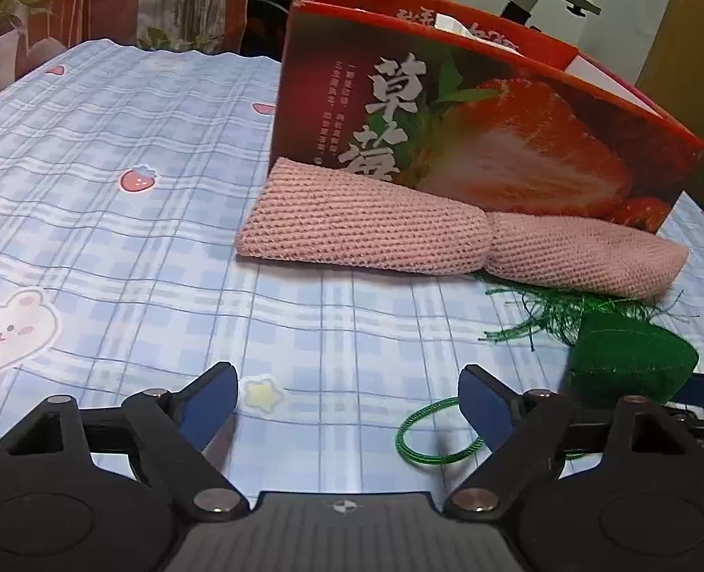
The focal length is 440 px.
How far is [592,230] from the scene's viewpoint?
0.816 ft

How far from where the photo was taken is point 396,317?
0.21 metres

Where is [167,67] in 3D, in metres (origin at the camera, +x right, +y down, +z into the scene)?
(-0.194, -0.228, 0.392)

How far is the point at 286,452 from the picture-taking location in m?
0.15

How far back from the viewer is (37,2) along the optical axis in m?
0.33

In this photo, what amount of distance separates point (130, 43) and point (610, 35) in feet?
3.33

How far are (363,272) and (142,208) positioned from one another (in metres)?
0.13

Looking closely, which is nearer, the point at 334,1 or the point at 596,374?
the point at 596,374

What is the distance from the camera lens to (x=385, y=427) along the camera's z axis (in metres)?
0.17

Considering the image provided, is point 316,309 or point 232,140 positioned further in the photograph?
point 232,140

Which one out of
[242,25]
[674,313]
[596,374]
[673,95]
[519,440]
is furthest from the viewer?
[242,25]

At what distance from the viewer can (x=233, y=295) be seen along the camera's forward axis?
0.658 ft

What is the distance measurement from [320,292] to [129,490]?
16.1cm

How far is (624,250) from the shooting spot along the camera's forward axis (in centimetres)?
24.7

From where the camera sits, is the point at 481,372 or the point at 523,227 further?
the point at 523,227

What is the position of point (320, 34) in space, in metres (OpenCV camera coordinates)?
(-0.014, -0.116, 0.179)

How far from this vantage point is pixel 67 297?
0.18 metres

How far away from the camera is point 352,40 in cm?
18.2

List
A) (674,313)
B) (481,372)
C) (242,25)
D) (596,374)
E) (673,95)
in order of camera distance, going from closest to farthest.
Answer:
(481,372) → (596,374) → (674,313) → (673,95) → (242,25)

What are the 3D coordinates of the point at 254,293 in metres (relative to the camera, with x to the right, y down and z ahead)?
(-0.046, 0.004, 0.205)

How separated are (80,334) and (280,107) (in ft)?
0.48

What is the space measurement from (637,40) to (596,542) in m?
1.00
